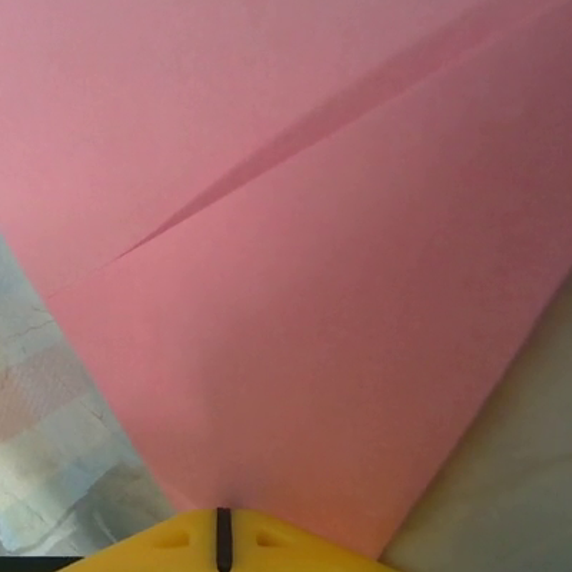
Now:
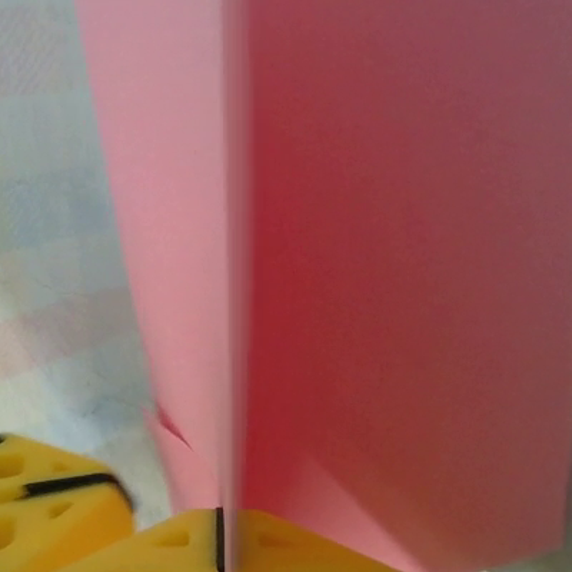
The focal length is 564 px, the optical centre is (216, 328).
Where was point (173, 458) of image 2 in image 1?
[85, 381]
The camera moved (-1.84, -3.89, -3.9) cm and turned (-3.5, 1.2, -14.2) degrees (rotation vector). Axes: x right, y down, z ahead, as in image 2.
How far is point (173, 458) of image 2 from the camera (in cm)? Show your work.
Same point in image 1: (85, 381)
Lens distortion: small
Corrected for the turn = (85, 381) rotated by (3.5, -1.2, 14.2) degrees = (68, 312)
Parallax in y = 312 - 458 = -146 px
Pixels from centre = 312 - 328 = -16 px
Depth = (focal length · move down - pixels from centre · move ahead) / parallax = (564 · (-3.89) - (-16) · (-3.9)) / (-146) = (-2193.96 - 62.4) / (-146) = -2256.36 / (-146) = 15.5 cm
